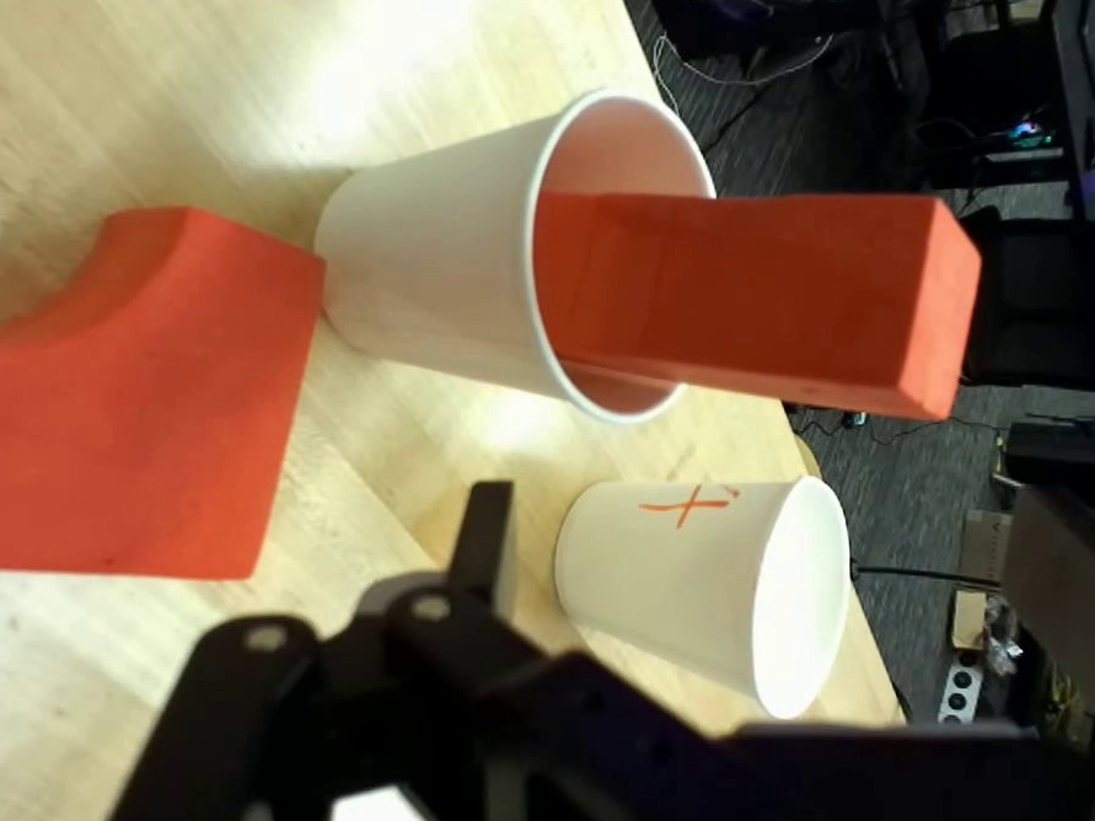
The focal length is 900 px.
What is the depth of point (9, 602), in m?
0.198
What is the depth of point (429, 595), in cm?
11.4
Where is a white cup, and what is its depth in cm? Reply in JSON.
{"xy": [699, 567], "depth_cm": 30.0}
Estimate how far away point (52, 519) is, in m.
0.167
